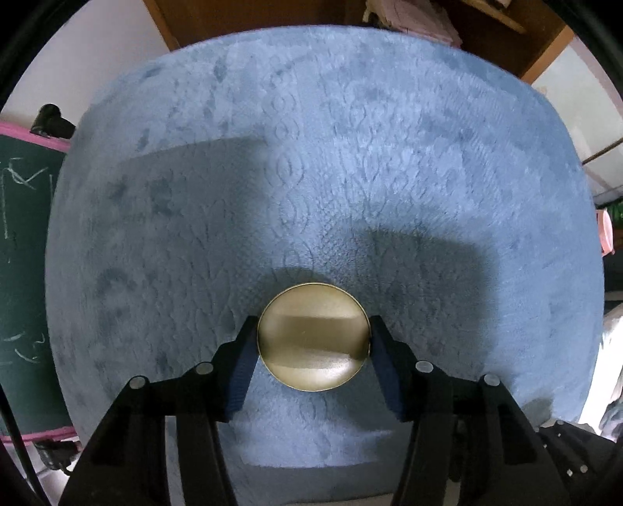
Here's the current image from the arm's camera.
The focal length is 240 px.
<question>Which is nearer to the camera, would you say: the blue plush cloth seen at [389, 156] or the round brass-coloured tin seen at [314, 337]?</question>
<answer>the round brass-coloured tin</answer>
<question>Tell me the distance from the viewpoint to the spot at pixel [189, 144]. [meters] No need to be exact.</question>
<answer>0.13 m</answer>
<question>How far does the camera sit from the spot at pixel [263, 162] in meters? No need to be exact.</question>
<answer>0.12 m</answer>
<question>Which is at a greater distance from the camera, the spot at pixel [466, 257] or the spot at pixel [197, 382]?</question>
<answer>the spot at pixel [466, 257]</answer>
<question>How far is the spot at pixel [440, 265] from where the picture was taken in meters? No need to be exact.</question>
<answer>0.12 m</answer>
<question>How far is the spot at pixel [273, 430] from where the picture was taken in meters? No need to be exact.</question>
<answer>0.11 m</answer>
